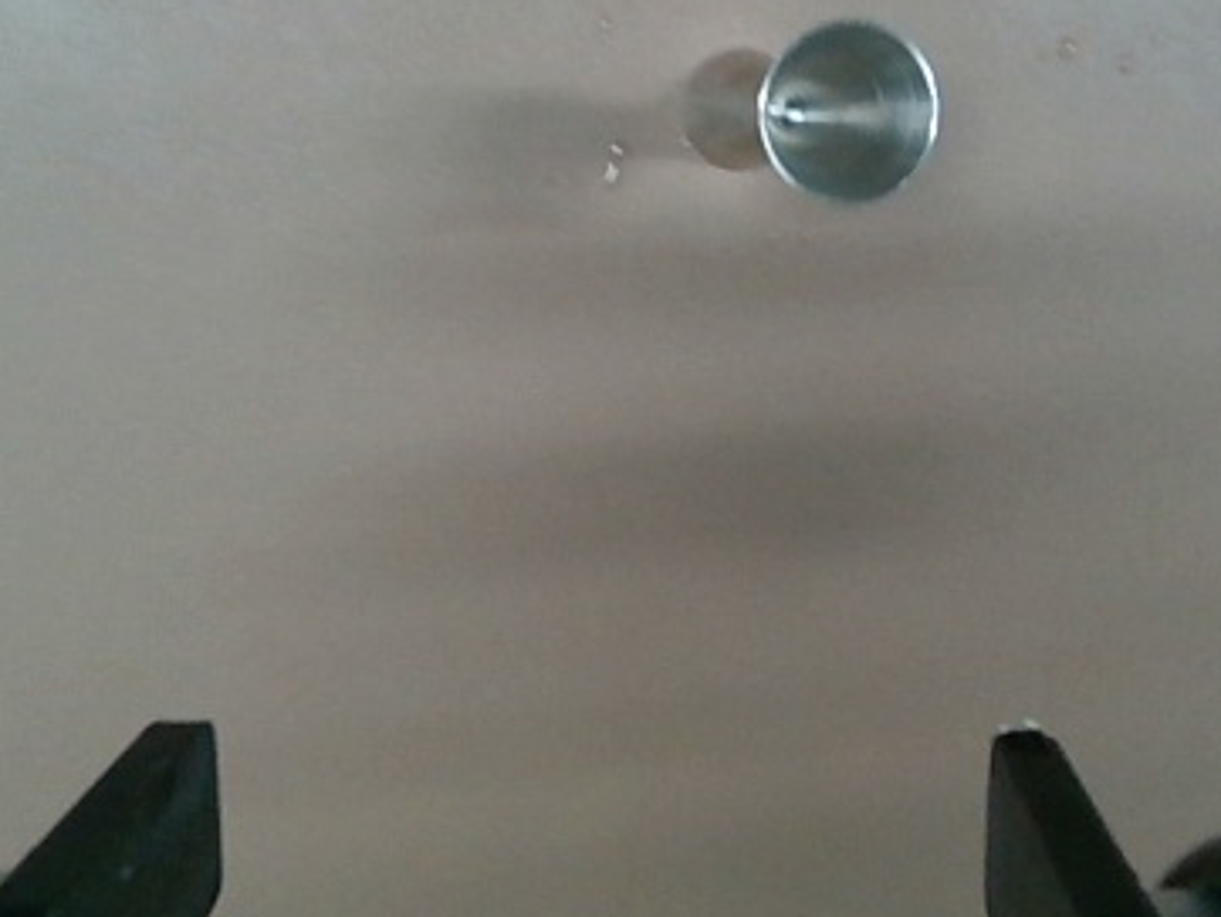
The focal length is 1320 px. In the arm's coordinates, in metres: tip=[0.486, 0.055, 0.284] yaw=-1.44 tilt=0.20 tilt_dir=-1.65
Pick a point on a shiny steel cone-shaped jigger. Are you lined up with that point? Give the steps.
Shiny steel cone-shaped jigger: at (837, 106)
Going straight down, the gripper lands at: (494, 384)
Gap right in the image ≈ 0.087 m
Gap up in the image ≈ 0.089 m
Image right, in the arm's axes = (cos(yaw), sin(yaw)) = (cos(-1.44), sin(-1.44)) = (0.130, -0.991)
Image up, in the arm's axes = (-sin(yaw), cos(yaw)) = (0.991, 0.130)
Move = gap right * image right + gap up * image up = 0.087 * (0.130, -0.991) + 0.089 * (0.991, 0.130) = (0.100, -0.075) m
Target = tip + move = (0.486, 0.055) + (0.100, -0.075) = (0.586, -0.020) m
Distance to move = sqrt(0.100^2 + (-0.075)^2) = 0.125 m
Lined up (within 0.02 m)? 0.125 >= 0.02, so no
